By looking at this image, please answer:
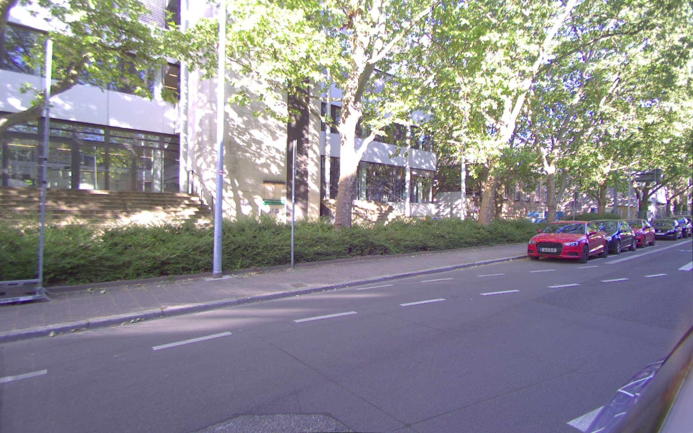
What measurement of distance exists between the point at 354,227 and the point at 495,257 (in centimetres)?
508

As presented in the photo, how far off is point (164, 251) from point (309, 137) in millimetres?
12743

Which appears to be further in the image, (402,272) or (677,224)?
(677,224)

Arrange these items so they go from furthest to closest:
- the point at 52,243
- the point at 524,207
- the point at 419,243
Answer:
the point at 524,207 > the point at 419,243 > the point at 52,243

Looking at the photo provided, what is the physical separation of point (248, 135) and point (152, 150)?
6732mm

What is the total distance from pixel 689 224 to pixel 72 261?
124ft

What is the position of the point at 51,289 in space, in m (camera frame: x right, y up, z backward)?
(-5.07, -1.29, -6.25)

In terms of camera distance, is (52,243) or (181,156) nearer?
(52,243)

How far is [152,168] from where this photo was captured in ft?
65.5

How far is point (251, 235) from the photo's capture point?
9260 mm

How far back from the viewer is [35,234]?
704 centimetres

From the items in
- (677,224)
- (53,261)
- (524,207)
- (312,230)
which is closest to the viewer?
(53,261)

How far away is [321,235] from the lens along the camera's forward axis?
1056 cm

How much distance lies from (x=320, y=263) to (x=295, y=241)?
0.94 metres

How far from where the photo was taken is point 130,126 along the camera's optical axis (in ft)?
59.8

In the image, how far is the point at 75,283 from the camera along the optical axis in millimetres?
6532

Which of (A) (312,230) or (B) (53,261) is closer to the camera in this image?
(B) (53,261)

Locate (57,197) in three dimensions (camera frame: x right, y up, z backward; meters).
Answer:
(-10.11, 0.51, -12.73)

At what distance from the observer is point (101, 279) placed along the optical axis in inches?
269

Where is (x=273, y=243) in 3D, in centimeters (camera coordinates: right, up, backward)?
(-182, -79, -951)

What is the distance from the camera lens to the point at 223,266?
8359 mm

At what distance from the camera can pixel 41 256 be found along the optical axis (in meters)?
6.32

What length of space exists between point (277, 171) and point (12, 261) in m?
12.5
